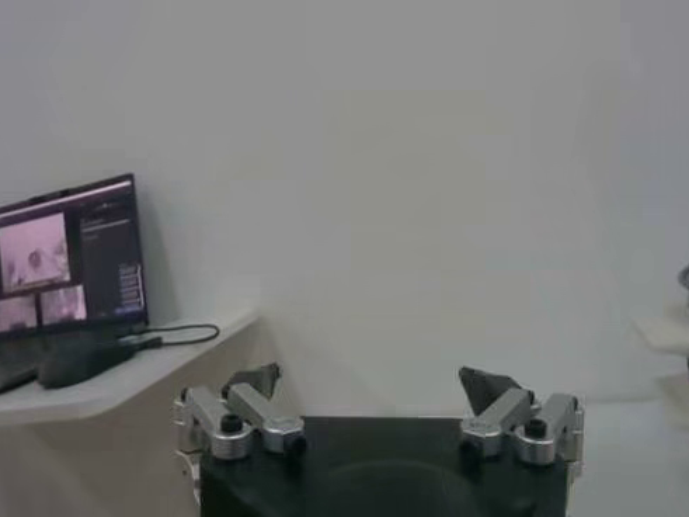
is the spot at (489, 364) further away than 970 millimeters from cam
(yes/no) No
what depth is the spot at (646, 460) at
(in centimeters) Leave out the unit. 48.6
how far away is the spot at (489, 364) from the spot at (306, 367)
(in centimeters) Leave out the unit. 28.3
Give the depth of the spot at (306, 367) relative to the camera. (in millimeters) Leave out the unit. 746
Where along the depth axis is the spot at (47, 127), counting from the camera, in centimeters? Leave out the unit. 84.4
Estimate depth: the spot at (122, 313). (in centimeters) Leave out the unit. 77.6
